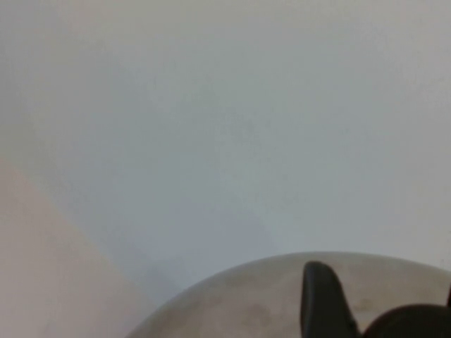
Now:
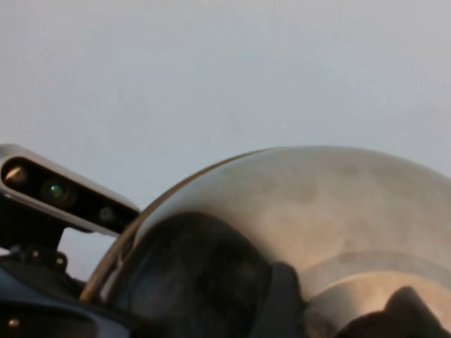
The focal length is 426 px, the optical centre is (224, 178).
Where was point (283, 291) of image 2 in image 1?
on the gripper
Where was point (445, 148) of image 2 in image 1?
out of view
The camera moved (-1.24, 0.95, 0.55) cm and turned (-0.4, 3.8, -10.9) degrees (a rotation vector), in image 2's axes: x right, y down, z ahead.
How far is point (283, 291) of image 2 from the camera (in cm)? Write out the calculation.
In image 1: it moves with the camera, so can't triangulate
Depth ≈ 9.6 cm
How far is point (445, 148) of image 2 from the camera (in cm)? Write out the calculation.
In image 1: out of view, so can't triangulate
Depth ≈ 46.9 cm
